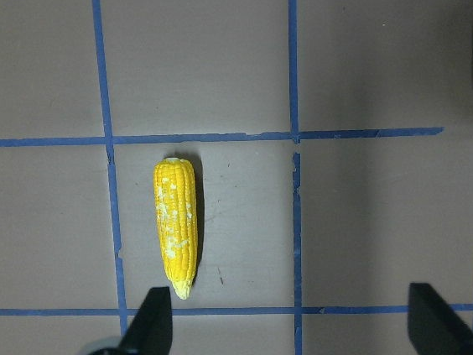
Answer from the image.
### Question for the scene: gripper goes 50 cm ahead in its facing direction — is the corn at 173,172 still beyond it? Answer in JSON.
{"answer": false}

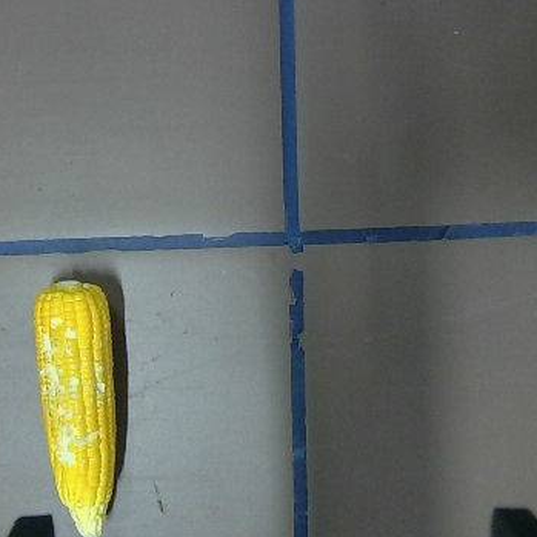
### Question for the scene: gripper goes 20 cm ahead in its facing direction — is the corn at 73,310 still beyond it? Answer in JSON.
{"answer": true}

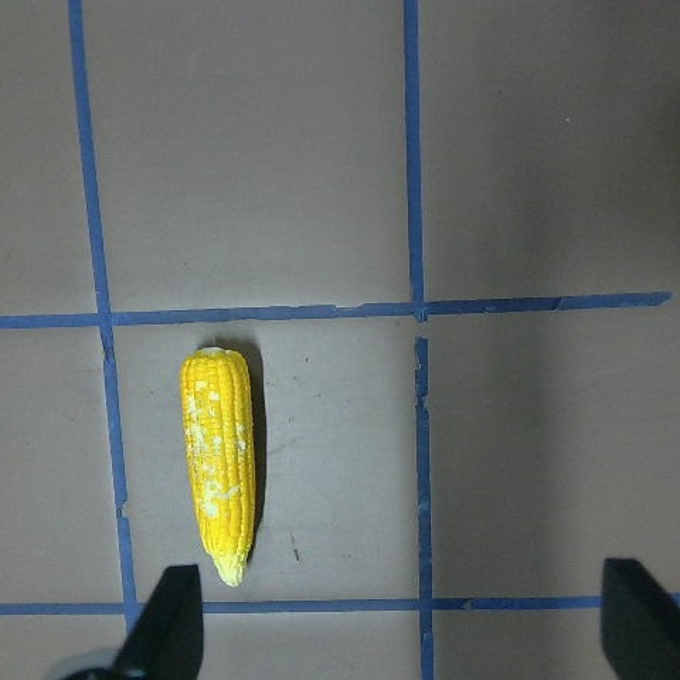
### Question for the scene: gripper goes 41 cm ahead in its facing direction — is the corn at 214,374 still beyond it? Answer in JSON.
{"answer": false}

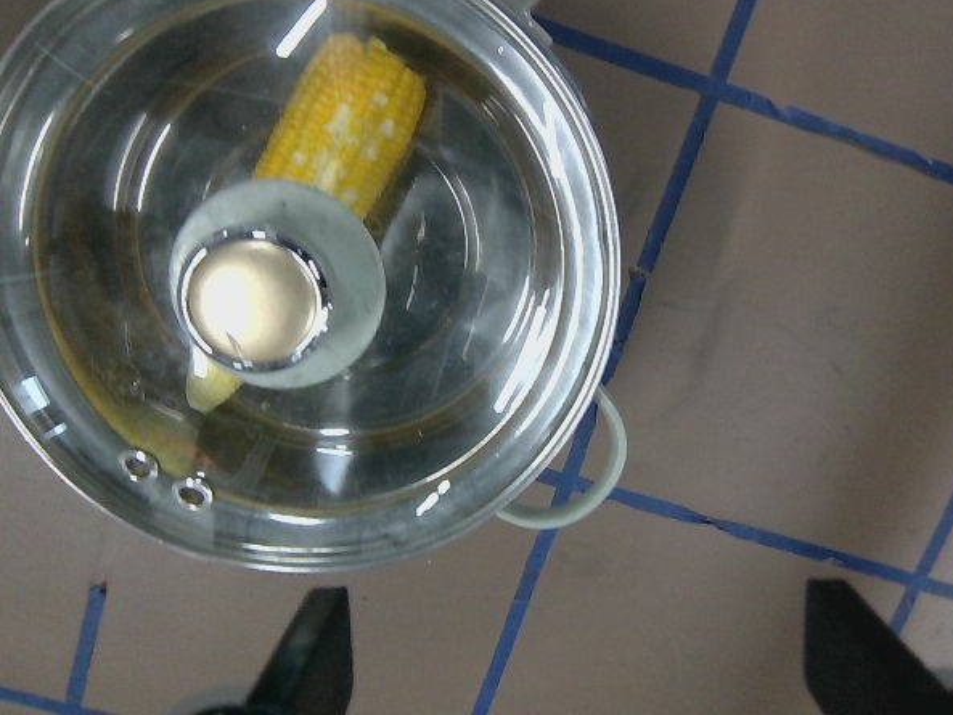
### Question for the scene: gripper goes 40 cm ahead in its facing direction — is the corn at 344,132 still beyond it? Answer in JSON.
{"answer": false}

